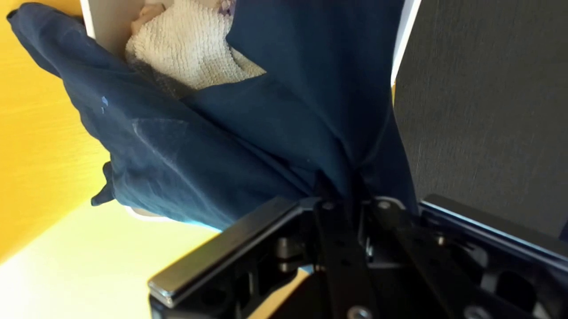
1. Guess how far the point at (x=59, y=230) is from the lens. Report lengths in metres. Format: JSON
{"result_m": 0.64}
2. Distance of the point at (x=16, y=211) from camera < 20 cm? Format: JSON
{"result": false}
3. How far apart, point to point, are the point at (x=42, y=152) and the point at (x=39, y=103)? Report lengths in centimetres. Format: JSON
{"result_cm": 9}
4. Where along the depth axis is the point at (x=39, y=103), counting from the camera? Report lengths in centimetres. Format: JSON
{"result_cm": 47}
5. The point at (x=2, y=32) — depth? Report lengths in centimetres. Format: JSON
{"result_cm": 41}
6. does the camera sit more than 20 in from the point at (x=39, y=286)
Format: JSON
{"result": true}
